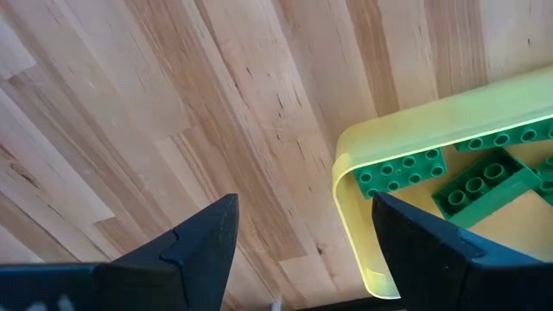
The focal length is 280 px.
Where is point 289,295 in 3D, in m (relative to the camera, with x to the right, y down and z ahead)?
(0.008, 0.168, 0.335)

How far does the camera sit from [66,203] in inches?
10.99

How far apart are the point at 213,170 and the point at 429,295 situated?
0.203m

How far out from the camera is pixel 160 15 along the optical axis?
18.6 centimetres

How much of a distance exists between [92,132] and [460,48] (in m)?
0.289

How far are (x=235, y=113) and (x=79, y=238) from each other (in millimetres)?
238

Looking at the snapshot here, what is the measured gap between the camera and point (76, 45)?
199 millimetres

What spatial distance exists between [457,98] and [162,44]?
209 millimetres

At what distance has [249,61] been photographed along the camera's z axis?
199 millimetres

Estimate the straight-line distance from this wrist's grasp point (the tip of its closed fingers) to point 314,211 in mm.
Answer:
162

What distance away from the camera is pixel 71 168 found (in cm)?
25.7

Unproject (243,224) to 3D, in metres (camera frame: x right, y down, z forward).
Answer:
(-0.039, 0.068, 0.280)

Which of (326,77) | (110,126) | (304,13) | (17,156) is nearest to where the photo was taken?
(304,13)

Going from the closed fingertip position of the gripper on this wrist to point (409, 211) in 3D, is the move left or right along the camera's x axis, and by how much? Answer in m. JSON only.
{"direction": "right", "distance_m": 0.029}

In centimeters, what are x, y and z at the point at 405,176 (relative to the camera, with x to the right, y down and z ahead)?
(9.2, 1.5, 20.8)

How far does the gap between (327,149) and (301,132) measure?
0.026 meters

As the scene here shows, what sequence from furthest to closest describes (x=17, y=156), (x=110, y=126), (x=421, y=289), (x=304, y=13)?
(x=17, y=156) > (x=110, y=126) > (x=304, y=13) > (x=421, y=289)

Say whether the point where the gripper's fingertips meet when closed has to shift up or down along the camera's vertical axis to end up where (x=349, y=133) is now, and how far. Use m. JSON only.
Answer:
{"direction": "up", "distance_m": 0.035}

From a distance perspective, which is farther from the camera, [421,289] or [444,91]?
[444,91]

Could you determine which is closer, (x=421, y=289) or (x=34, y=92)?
(x=421, y=289)

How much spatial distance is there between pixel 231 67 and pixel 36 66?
14.9cm

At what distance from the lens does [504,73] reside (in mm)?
191

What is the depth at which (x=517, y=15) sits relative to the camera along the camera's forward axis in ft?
0.569

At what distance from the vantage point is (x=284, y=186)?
0.253 meters

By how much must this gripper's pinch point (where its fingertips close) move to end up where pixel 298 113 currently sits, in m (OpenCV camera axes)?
(0.002, -0.051, 0.107)

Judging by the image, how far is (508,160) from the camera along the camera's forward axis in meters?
0.202

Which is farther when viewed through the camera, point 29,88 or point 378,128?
point 29,88
